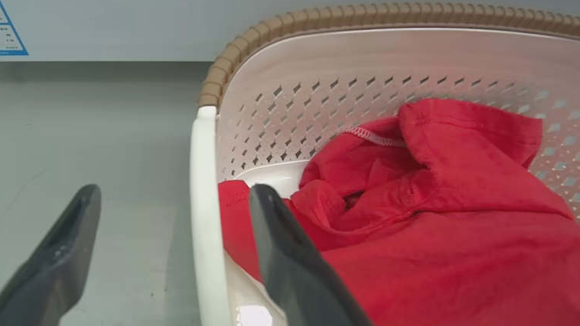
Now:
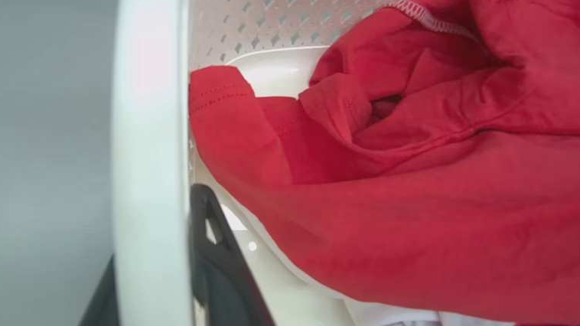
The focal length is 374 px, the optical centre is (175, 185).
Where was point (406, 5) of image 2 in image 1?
[357, 131]
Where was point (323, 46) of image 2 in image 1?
[305, 160]
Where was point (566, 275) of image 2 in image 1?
[493, 310]
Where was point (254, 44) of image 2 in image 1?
[255, 162]
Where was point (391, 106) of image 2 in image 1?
[356, 200]
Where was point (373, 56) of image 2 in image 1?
[340, 165]
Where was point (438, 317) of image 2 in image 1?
out of view
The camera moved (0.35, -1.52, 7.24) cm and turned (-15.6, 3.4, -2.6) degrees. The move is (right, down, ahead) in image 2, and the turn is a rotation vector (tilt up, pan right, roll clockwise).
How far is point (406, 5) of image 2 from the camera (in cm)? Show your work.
Same point in image 1: (357, 131)
Lens distortion: too large to triangulate
Estimated depth ≈ 18.2 cm
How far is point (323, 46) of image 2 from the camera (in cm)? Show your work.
Same point in image 1: (305, 160)
Lens distortion: small
Without the rotation = (305, 160) rotated by (15.6, -3.4, 2.6) degrees = (290, 61)
Shift in x = 290 − 323 = -33 px
Pixels from centre = 290 − 175 = 115 px
Depth = (focal length × move right − pixels from centre × move ahead) / shift = (374 × 0.35 − 115 × 7.24) / (-33) = (130.9 − 832.6) / (-33) = -701.7 / (-33) = 21.3 cm
